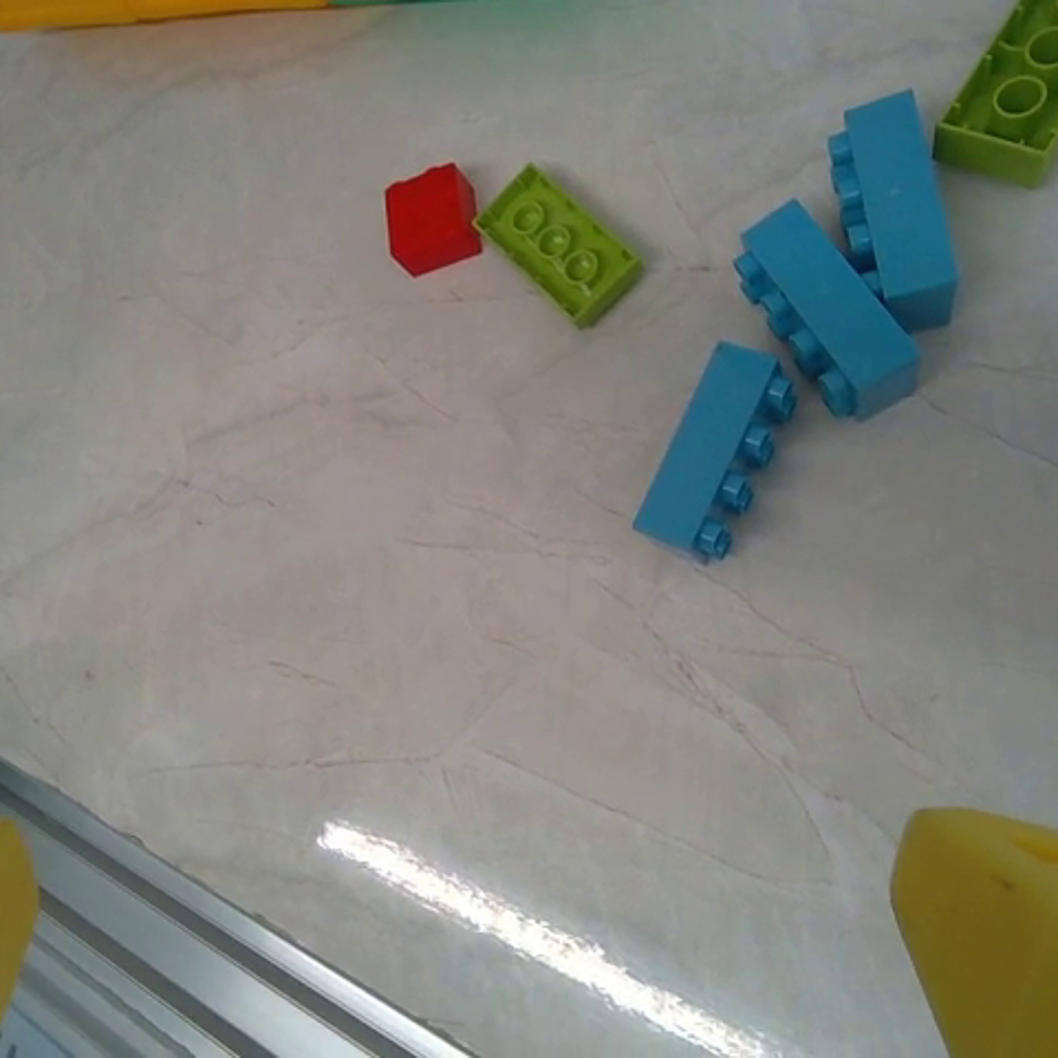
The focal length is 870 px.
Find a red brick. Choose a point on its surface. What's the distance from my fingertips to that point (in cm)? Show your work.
Where the fingertips would meet: at (459, 858), depth ≈ 9.3 cm
Red brick: at (433, 219), depth ≈ 33.5 cm
Forward = object depth − fingertip depth = 33.5 − 9.3 = 24.2 cm
Right of the fingertips ≈ -0.6 cm
Down from the fingertips ≈ -15.6 cm
Distance = √(forward² + right² + down²) = √(24.2² + (-0.6)² + (-15.6)²) = 28.8 cm
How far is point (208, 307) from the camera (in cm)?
40.5
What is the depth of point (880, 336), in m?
0.24
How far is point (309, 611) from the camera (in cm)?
34.7
